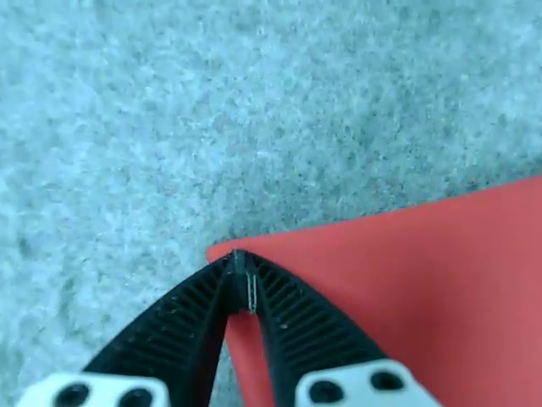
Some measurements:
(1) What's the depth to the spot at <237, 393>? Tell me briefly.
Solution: About 12.5 cm from the camera.
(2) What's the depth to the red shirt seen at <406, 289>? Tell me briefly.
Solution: About 11.9 cm from the camera.
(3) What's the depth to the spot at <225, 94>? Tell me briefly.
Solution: About 11.3 cm from the camera.
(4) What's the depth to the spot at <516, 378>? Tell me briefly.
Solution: About 12.5 cm from the camera.
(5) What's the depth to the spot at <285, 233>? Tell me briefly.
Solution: About 11.8 cm from the camera.
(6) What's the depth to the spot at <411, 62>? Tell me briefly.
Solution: About 11.7 cm from the camera.
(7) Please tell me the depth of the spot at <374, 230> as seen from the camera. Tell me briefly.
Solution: Somewhere near 11.9 cm.
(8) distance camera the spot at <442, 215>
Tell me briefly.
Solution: 11.9 cm from the camera.
